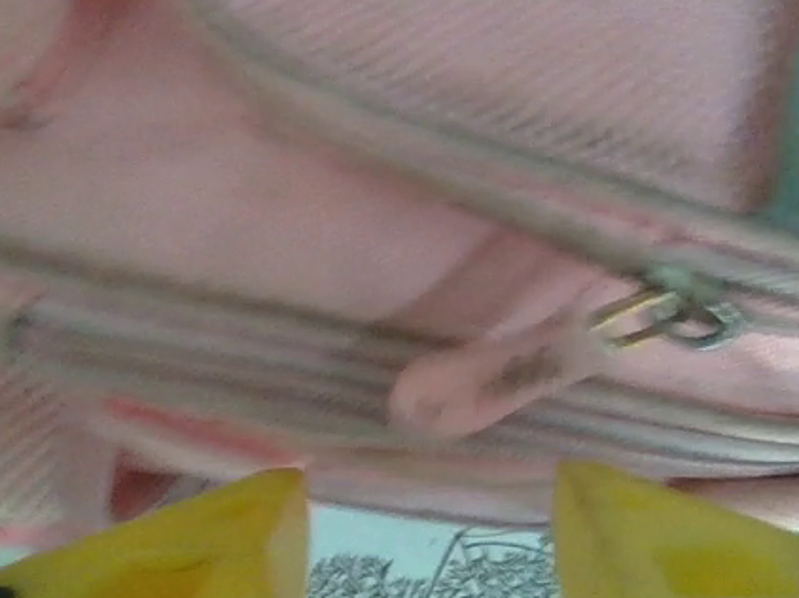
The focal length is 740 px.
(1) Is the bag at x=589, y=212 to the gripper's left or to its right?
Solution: Right
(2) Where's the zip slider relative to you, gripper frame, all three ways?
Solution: 0.3 centimeters to the right, 1.0 centimeters up and 1.0 centimeters forward
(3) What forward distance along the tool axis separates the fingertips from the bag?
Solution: About 1.6 centimeters
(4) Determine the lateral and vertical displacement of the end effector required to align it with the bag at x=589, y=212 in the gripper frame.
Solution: 2.0 centimeters to the right and 3.3 centimeters up
